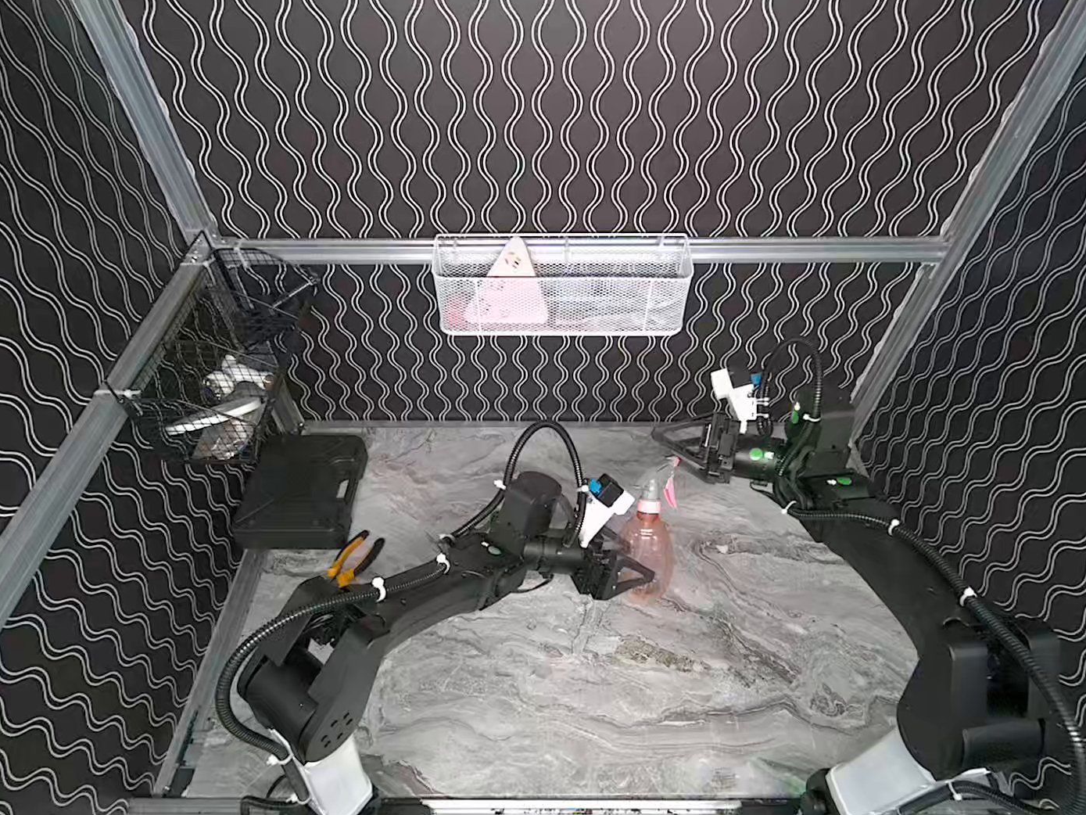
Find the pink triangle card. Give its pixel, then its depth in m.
(508, 292), 0.916 m
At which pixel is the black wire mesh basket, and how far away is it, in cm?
(208, 385), 85.9 cm
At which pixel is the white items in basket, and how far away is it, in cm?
(235, 394), 88.5 cm
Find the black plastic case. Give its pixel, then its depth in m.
(302, 489), 1.058 m
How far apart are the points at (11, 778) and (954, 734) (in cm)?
88.7
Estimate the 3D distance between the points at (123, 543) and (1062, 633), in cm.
121.3
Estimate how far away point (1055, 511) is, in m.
0.746
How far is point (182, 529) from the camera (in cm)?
90.8
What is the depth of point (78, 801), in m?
0.693
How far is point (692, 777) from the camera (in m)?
0.810
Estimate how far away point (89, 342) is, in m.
0.715
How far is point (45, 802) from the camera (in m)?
0.654
